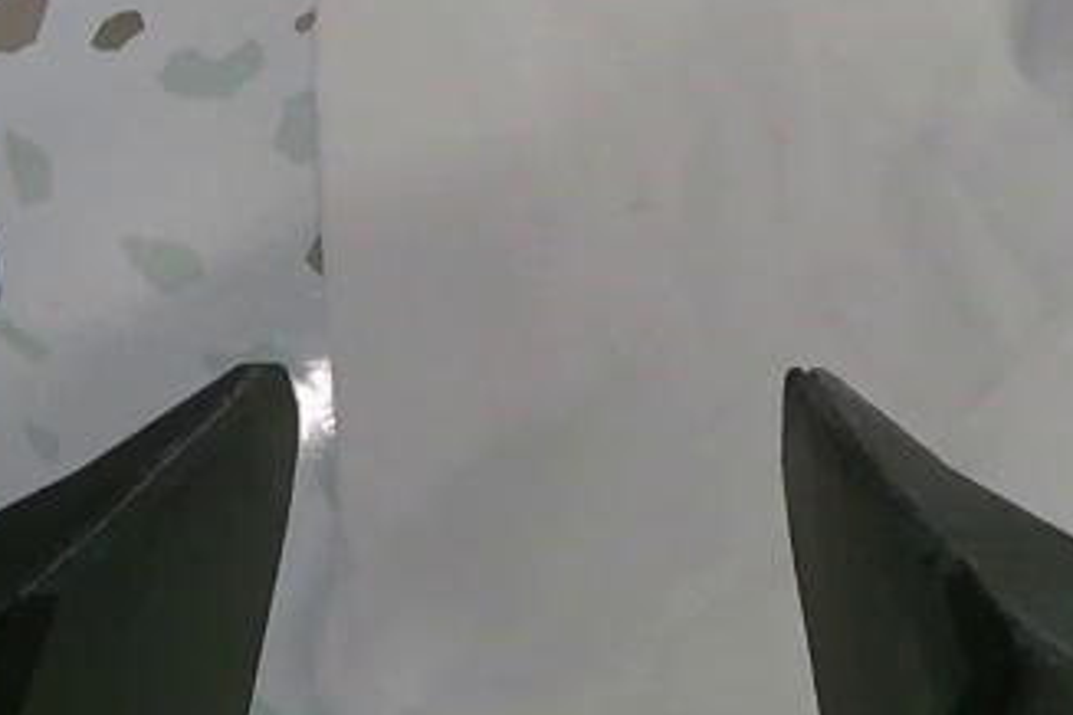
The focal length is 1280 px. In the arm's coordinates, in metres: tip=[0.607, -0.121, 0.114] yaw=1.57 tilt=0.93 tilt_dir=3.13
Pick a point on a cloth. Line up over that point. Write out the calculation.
Cloth: pixel (739, 63)
Where the gripper would land: (545, 352)
Gap right in the picture: about 0.037 m
Gap up in the picture: about 0.056 m
Picture right, in the arm's axes = (cos(yaw), sin(yaw)) = (cos(1.57), sin(1.57)) = (0.001, 1.000)
Picture up, in the arm's axes = (-sin(yaw), cos(yaw)) = (-1.000, 0.001)
Move = gap right * picture right + gap up * picture up = 0.037 * (0.001, 1.000) + 0.056 * (-1.000, 0.001) = (-0.056, 0.037) m
New position = tip + move = (0.607, -0.121) + (-0.056, 0.037) = (0.551, -0.084) m
Length of the move = sqrt((-0.056)^2 + 0.037^2) = 0.067 m
Lined up already (within 0.02 m)? 0.067 >= 0.02, so no
